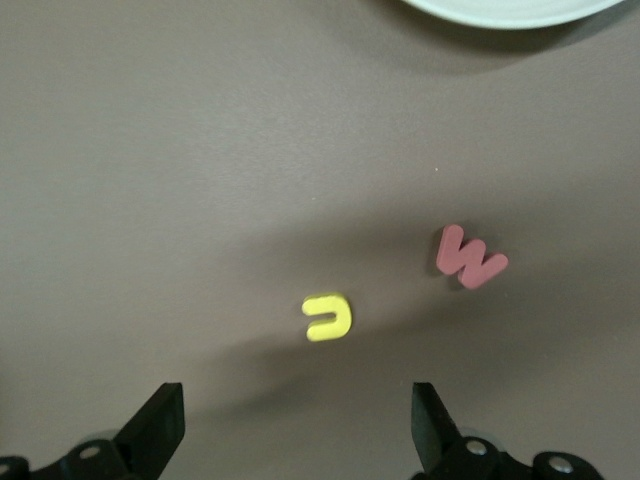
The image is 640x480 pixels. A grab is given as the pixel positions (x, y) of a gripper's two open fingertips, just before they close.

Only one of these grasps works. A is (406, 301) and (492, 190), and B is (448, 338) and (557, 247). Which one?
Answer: A

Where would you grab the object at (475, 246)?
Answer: [[438, 294], [490, 221]]

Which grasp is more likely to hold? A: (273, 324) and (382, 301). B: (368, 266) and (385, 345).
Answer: A

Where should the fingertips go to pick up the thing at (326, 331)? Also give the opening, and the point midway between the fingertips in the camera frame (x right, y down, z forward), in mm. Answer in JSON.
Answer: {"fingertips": [[286, 322], [370, 306]], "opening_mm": 46, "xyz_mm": [3, 38, 207]}

